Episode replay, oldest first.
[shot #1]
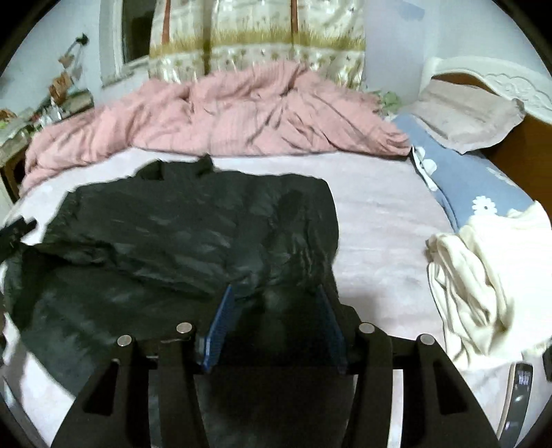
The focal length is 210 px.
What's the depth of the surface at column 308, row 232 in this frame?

0.226 metres

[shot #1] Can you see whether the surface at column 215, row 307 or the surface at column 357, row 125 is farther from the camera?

The surface at column 357, row 125

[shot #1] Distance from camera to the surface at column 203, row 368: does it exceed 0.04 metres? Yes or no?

Yes

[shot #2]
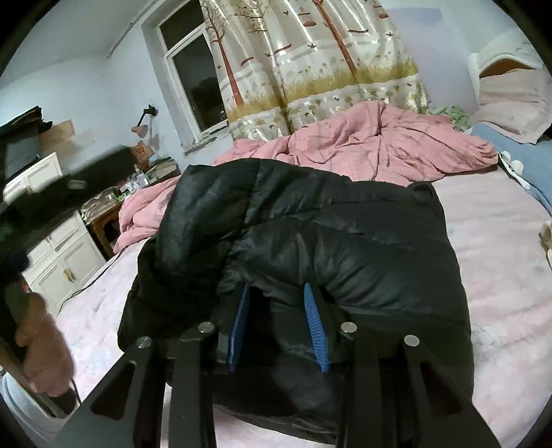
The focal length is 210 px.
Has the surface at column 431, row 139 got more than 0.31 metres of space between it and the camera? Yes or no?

Yes

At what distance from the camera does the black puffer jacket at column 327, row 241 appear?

0.125 metres

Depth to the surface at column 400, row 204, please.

0.142 metres

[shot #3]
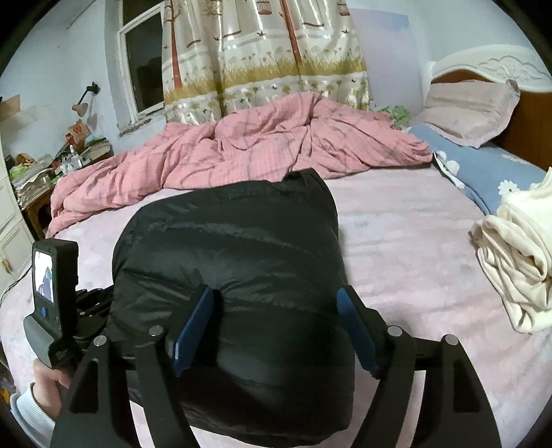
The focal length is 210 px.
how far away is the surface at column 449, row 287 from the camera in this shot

0.187 metres

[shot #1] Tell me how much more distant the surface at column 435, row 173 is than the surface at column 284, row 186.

0.108 metres

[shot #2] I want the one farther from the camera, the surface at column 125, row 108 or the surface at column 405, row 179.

The surface at column 125, row 108

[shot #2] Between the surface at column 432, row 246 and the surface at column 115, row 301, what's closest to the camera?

The surface at column 432, row 246

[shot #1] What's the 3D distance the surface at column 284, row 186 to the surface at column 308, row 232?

0.082 metres

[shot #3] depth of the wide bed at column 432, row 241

0.257 metres

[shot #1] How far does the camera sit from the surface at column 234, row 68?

0.859 metres

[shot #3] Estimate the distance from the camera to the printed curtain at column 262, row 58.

0.812 metres

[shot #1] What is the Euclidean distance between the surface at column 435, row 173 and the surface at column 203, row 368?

0.551 metres

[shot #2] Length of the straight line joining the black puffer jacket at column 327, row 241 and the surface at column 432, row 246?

0.075 metres

